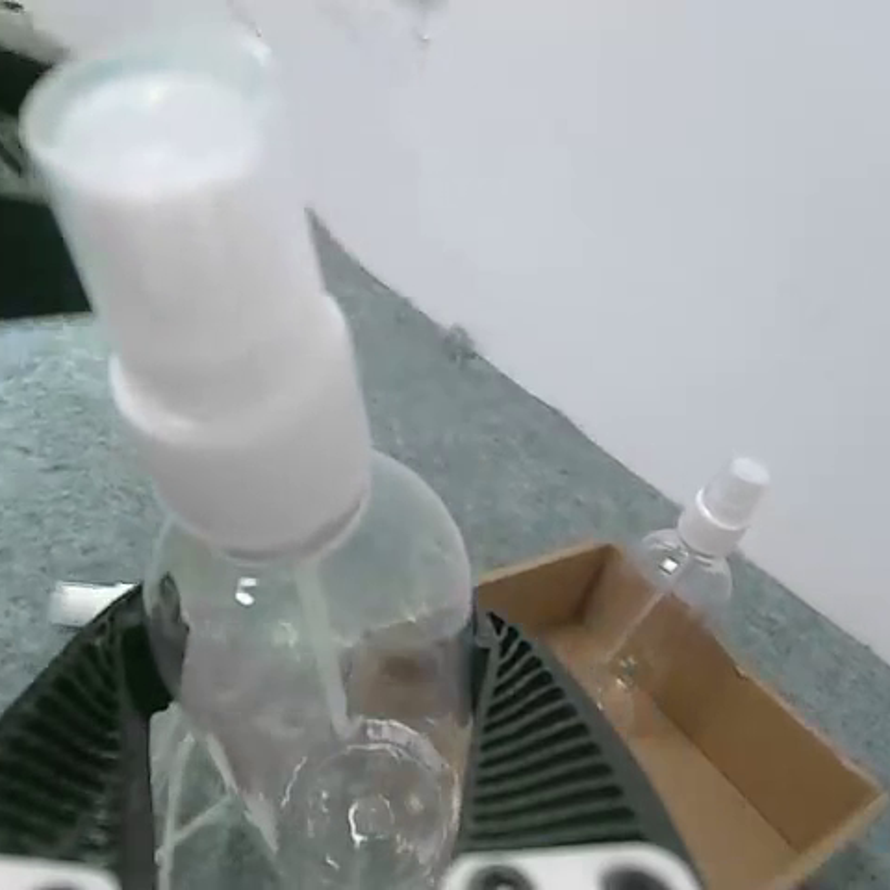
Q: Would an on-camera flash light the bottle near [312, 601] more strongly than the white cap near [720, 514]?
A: yes
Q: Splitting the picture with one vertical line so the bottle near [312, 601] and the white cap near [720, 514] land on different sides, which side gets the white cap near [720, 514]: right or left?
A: right
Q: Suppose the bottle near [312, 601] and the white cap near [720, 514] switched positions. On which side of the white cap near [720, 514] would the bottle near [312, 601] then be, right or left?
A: right
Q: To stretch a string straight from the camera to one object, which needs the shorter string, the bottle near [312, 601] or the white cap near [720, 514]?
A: the bottle
